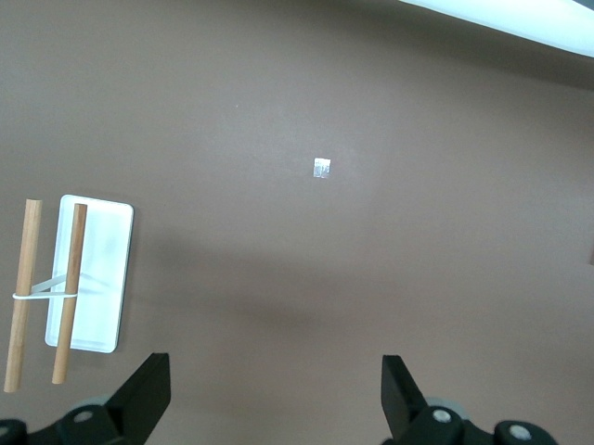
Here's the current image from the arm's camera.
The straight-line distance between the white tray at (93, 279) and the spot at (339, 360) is 16.5 in.
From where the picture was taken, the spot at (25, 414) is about 22.9 in away.
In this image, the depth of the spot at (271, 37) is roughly 21.7 in.
